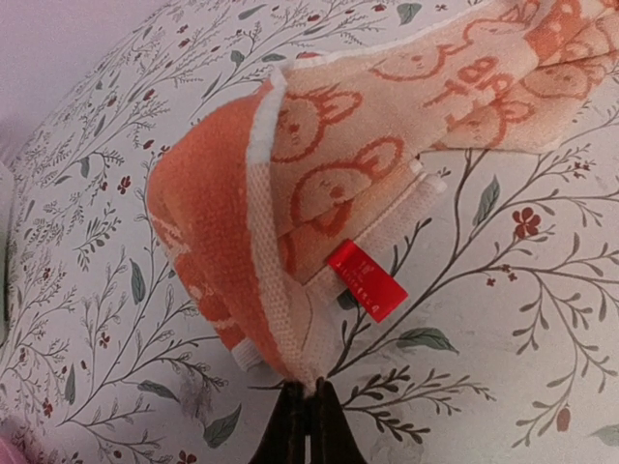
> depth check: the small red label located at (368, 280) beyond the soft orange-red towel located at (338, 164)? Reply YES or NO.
NO
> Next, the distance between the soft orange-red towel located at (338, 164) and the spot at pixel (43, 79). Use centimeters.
~51.5 centimetres
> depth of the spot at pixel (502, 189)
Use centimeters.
~14.0 centimetres
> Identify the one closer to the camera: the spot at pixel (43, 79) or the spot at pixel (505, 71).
the spot at pixel (505, 71)
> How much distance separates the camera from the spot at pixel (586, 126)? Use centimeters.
~13.2 centimetres
